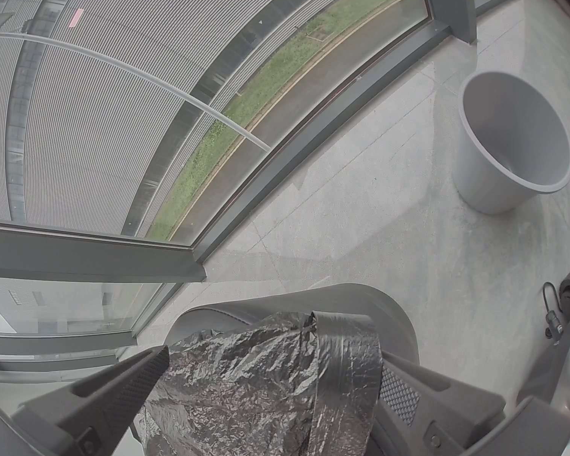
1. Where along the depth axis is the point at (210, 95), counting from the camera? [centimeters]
40.8 cm
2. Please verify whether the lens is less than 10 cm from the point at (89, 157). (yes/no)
No
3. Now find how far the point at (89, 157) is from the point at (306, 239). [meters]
0.638 m
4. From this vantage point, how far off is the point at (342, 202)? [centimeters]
55.3 cm
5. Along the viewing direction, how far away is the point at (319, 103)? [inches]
22.5 in
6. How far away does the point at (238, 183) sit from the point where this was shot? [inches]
26.5 in
